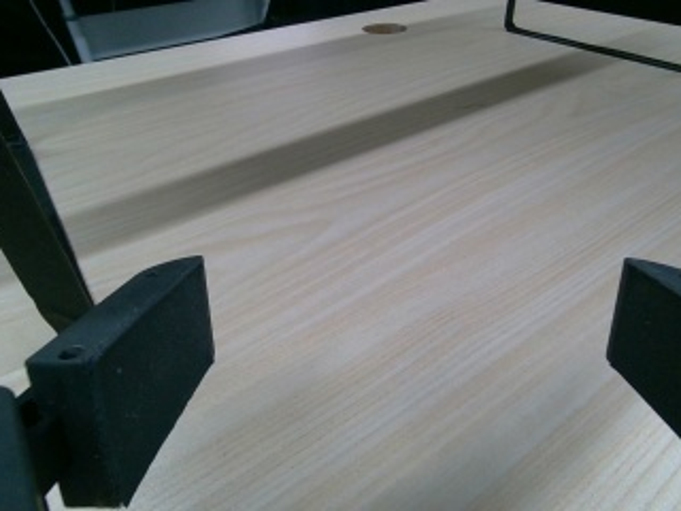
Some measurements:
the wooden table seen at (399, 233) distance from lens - 0.18 meters.
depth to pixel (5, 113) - 0.25 meters.
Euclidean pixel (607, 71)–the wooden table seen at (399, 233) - 0.26 meters.
